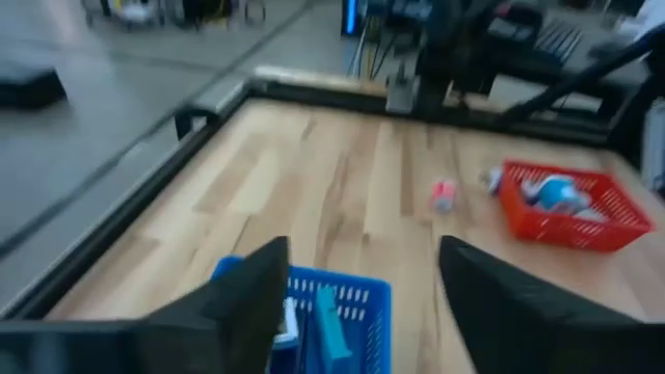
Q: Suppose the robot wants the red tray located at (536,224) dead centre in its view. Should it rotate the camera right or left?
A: right
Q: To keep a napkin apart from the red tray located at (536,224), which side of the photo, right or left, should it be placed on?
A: left
